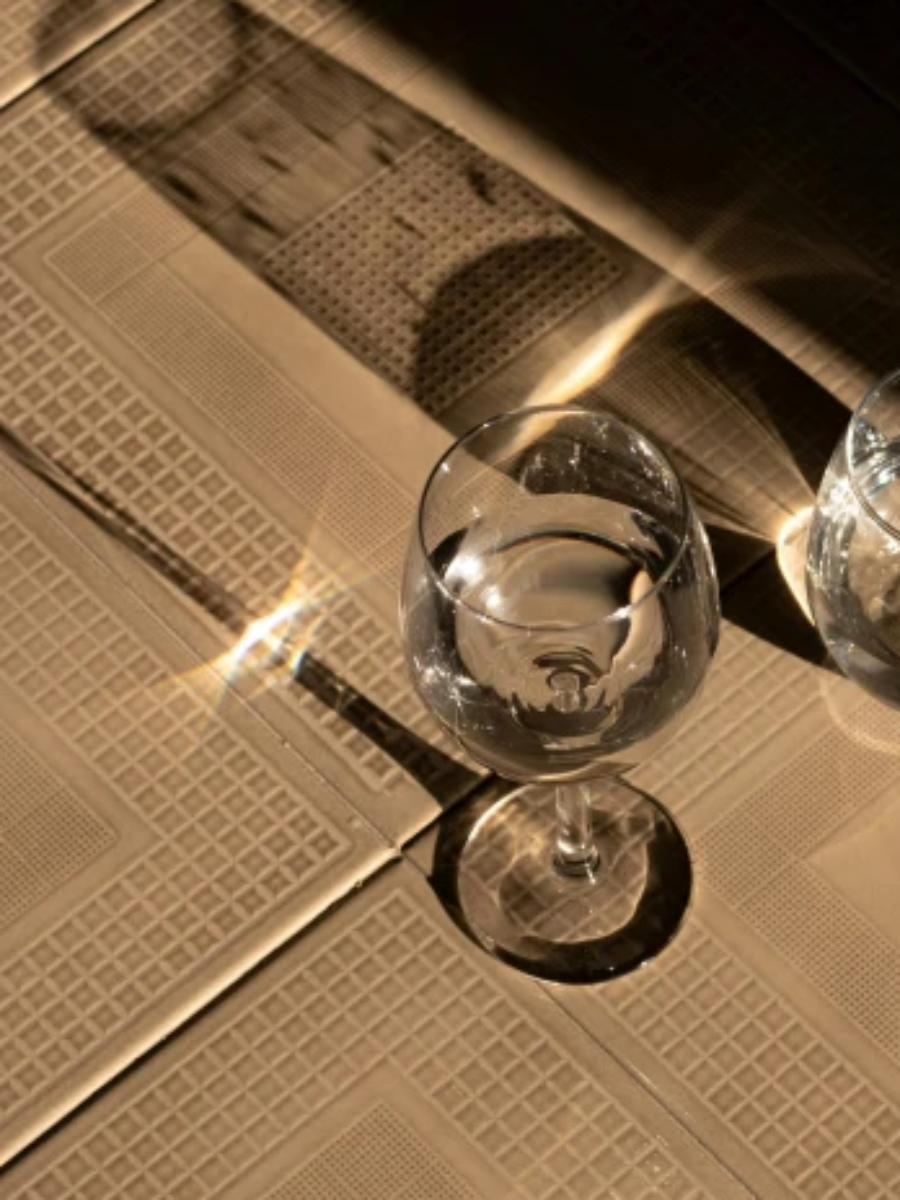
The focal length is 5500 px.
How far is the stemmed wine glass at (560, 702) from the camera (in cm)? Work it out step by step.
Edge pixels: (560, 405), (560, 981)
True span ≈ 15.9 cm
Span in the image = 981 − 405 = 576 px
Depth = focal length × true span ÷ span in the image = 5500 × 15.9 ÷ 576 = 151.8 cm
